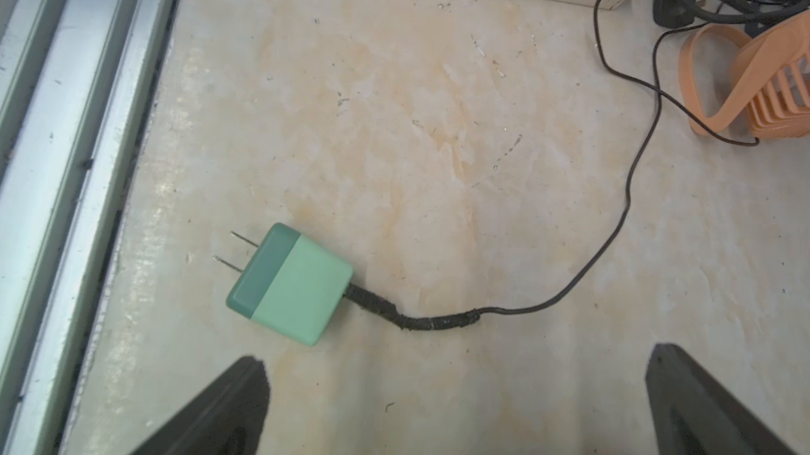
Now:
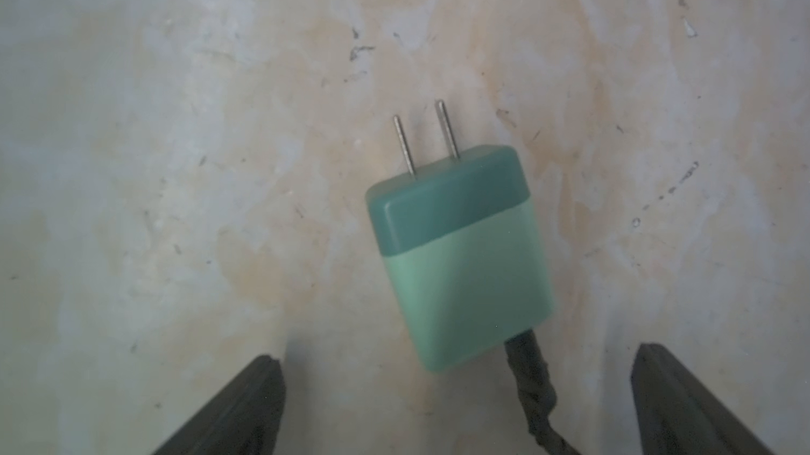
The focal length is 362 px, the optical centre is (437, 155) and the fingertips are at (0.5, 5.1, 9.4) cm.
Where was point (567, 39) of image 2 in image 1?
[440, 85]
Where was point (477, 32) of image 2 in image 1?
[397, 86]
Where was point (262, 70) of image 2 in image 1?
[298, 114]
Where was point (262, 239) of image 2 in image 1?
[306, 192]
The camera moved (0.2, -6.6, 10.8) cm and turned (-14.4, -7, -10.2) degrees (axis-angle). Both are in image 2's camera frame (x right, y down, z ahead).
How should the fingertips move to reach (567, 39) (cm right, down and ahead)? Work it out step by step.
Match in image 1: (440, 85)
Lens distortion: small
Corrected for the turn = (440, 85) rotated by (14.4, 7, 10.2) degrees = (509, -11)
Disparity in x = 509 − 567 = -58 px
Pixels from centre = 509 − 437 = 72 px
Depth = (focal length × move right − pixels from centre × move ahead) / disparity = (362 × 0.2 − 72 × 10.8) / (-58) = (72.4 − 777.6) / (-58) = -705.2 / (-58) = 12.2 cm
Right of the camera ≈ 4.4 cm
Down from the camera ≈ -3.6 cm
Offset = (right, down, depth) − fingertips = (4.4, -3.6, 12.2) − (0.5, 5.1, 9.4) = (3.9, -8.7, 2.8) cm
Is that point where the fingertips would close? no
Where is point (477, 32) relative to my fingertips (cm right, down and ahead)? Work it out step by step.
Match in image 1: (397, 86)
Lens distortion: small
Corrected for the turn = (397, 86) rotated by (14.4, 7, 10.2) degrees = (462, -17)
Disparity in y = -17 − 32 = -49 px
Pixels from centre = -17 − 155 = -172 px
Depth = (focal length × move down − pixels from centre × move ahead) / disparity = (362 × (-6.6) − (-172) × 10.8) / (-49) = (-2389.2 − (-1857.6)) / (-49) = -531.6 / (-49) = 10.8 cm
Right of the camera ≈ 1.2 cm
Down from the camera ≈ -3.4 cm
Offset = (right, down, depth) − fingertips = (1.2, -3.4, 10.8) − (0.5, 5.1, 9.4) = (0.7, -8.5, 1.4) cm
Is that point where the fingertips would close? no
